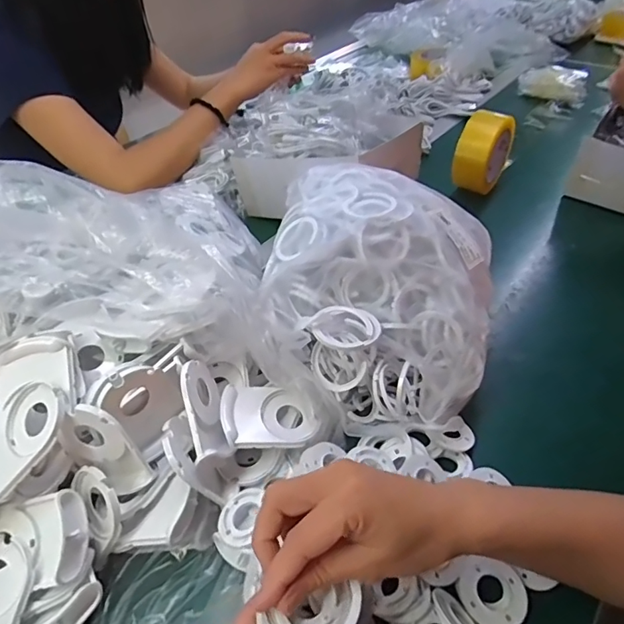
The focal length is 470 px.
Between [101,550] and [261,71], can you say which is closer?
[101,550]

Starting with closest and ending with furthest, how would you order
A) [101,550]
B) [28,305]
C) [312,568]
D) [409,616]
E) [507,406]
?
1. [312,568]
2. [409,616]
3. [101,550]
4. [28,305]
5. [507,406]

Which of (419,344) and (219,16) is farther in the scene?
(219,16)

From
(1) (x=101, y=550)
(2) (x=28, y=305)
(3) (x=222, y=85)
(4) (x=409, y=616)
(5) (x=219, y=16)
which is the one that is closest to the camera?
(4) (x=409, y=616)

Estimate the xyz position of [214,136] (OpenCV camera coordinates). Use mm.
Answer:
(-152, -274, 732)

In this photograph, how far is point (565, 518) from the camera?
297 millimetres

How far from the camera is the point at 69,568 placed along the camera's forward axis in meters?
0.333

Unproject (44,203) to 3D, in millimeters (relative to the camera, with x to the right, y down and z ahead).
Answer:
(-268, -109, 478)

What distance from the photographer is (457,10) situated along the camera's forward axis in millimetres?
1072

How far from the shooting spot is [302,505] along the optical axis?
283mm

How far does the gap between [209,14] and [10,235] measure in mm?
2216

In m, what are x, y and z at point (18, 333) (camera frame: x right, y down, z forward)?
(-0.258, 0.019, 0.424)

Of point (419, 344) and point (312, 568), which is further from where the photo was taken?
point (419, 344)

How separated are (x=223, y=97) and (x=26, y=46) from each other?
30.3cm

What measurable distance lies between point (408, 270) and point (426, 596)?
0.255 meters

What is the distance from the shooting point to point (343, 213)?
44.7 cm

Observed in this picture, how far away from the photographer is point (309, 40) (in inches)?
30.55

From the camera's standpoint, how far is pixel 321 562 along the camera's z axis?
0.906 feet

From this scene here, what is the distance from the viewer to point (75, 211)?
1.581ft

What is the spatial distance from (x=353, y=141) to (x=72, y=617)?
0.546 m

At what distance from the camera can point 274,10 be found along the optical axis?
218.4 centimetres

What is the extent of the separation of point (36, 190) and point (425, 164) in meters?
0.588

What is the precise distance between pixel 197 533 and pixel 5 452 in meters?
0.151
